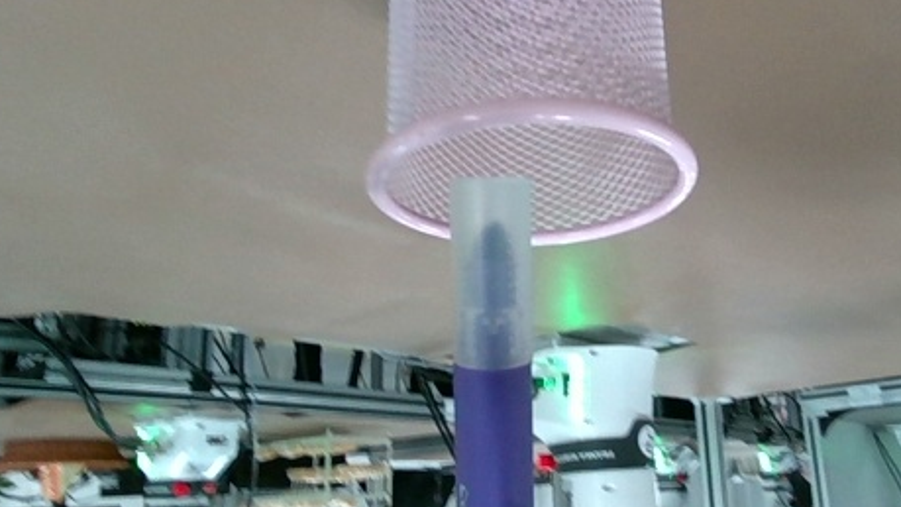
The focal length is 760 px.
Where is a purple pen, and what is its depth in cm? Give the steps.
Position in the image: (491, 466)
Edge pixels: (458, 468), (533, 467)
Size in the image = √((533 - 458)² + (468 - 467)²) = 75 px
True size ≈ 1.5 cm
Depth = focal length × true size / size in the image = 760 × 1.5 / 75 = 15.2 cm
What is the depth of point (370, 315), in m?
0.734
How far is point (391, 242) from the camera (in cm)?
52.9
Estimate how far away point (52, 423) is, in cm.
149.4
